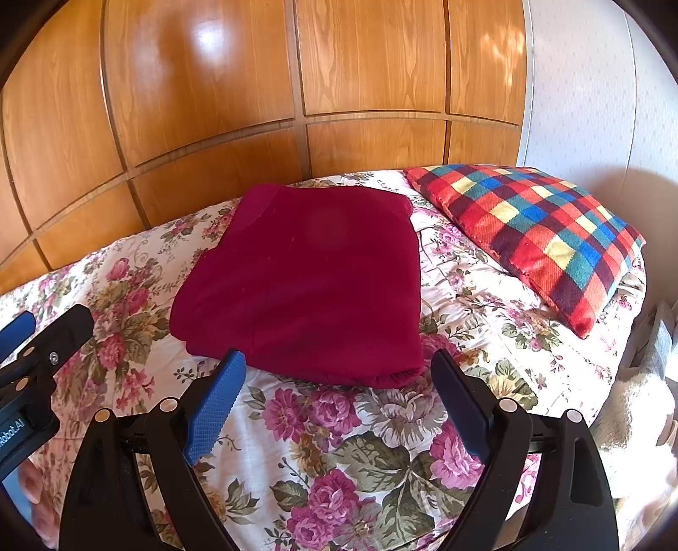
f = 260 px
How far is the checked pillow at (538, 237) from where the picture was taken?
Relative to the camera, the checked pillow at (538, 237) sits at a depth of 0.253 m.

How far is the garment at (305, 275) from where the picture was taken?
Relative to the camera, the garment at (305, 275) sits at a depth of 0.199 m.

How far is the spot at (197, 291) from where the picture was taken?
Relative to the camera, the spot at (197, 291) sits at a depth of 0.179 m.

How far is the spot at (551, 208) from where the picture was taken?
Relative to the camera, the spot at (551, 208) sits at a depth of 0.290 m.

